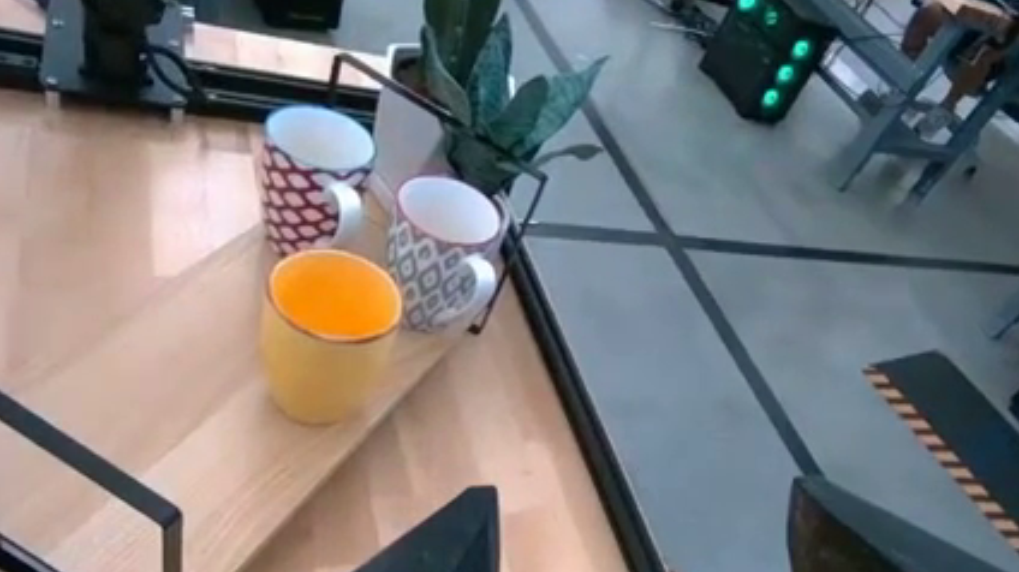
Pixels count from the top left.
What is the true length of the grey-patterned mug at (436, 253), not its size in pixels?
roughly 4.5 inches
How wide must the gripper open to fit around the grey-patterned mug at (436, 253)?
roughly 3.0 inches
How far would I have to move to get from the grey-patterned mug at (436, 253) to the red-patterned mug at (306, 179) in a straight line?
roughly 4.3 inches
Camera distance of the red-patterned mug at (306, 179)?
roughly 22.5 inches
